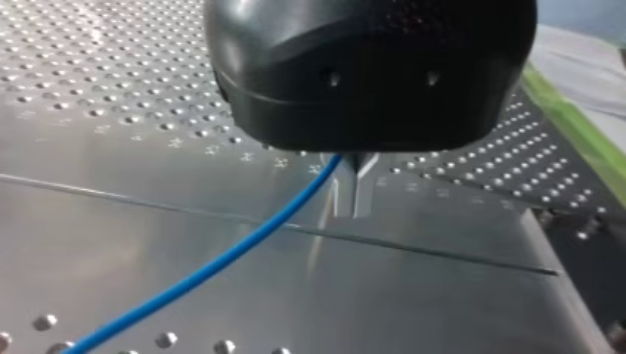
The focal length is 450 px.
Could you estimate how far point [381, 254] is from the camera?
21.3cm

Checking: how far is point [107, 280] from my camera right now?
16.8cm

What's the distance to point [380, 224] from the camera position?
23.1cm

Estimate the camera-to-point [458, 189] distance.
27.6cm

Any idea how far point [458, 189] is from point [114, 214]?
19.3cm

